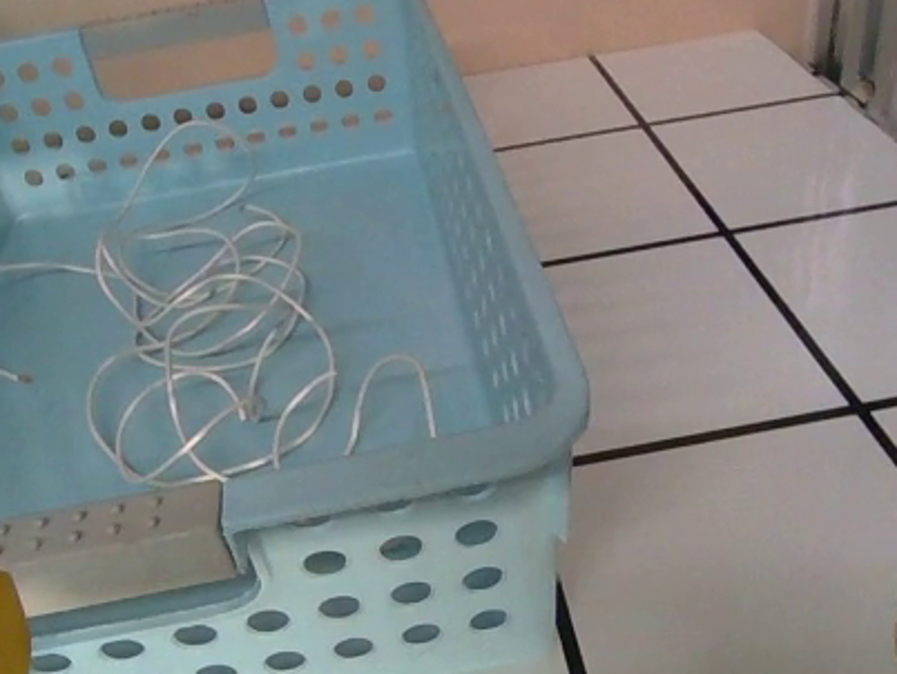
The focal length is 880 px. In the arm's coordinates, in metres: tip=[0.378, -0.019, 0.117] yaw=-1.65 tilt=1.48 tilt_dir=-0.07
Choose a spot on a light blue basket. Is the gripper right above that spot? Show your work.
Light blue basket: pixel (393, 489)
Going straight down, the gripper lands: below the picture
Offset right in the picture ~ -0.012 m
Offset up in the picture ~ 0.042 m
Picture right, in the arm's axes = (cos(yaw), sin(yaw)) = (cos(-1.65), sin(-1.65)) = (-0.079, -0.997)
Picture up, in the arm's axes = (-sin(yaw), cos(yaw)) = (0.997, -0.079)
Move = offset right * picture right + offset up * picture up = -0.012 * (-0.079, -0.997) + 0.042 * (0.997, -0.079) = (0.043, 0.009) m
Goal = tip + move = (0.378, -0.019) + (0.043, 0.009) = (0.421, -0.010) m
Distance to move = sqrt(0.043**2 + 0.009**2) = 0.044 m
Lined up (within 0.02 m)? 0.044 >= 0.02, so no
